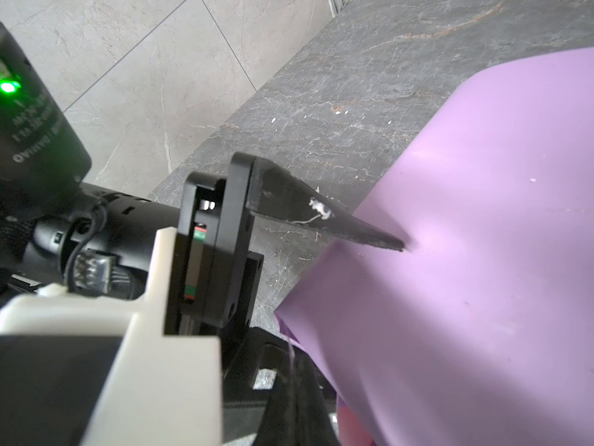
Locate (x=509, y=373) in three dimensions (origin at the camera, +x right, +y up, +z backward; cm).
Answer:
(7.1, -4.7, -8.2)

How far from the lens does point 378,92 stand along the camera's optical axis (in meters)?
0.33

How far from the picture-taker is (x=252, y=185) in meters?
0.10

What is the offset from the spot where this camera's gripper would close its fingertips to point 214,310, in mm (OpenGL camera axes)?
(-36, 15, -15)

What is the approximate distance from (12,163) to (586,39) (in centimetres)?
41.5

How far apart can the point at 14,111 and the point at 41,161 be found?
0.062 ft

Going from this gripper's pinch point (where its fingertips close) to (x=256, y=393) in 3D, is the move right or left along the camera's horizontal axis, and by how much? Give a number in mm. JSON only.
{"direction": "left", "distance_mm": 19}

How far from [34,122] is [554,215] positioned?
0.678 feet

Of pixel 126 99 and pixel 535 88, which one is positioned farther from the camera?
pixel 126 99

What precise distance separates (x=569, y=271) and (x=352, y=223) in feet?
0.26

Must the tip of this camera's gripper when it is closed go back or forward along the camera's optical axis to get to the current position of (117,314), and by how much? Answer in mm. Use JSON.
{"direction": "back", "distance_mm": 37}

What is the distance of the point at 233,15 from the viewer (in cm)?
52.9

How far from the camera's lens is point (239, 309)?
0.15 m

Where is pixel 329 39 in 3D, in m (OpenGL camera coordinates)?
(0.064, 0.342, -0.499)

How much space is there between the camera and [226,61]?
56.2 cm

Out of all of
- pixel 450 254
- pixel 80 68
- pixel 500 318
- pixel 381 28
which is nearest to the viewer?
pixel 500 318

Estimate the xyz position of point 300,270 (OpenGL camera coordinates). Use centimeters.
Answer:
(0.3, -4.3, -24.6)

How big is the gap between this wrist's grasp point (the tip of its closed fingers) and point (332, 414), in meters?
0.05

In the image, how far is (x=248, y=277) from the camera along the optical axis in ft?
0.51

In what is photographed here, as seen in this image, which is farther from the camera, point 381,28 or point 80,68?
point 80,68

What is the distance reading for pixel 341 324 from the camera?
12.0 centimetres

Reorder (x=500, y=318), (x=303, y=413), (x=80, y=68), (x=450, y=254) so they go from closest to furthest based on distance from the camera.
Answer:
(x=303, y=413), (x=500, y=318), (x=450, y=254), (x=80, y=68)

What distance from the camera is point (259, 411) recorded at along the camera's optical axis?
118 mm

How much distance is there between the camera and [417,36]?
35.8 centimetres

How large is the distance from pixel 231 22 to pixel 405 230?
60.2 centimetres

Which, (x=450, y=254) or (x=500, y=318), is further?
(x=450, y=254)

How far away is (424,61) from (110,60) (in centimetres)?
53.9
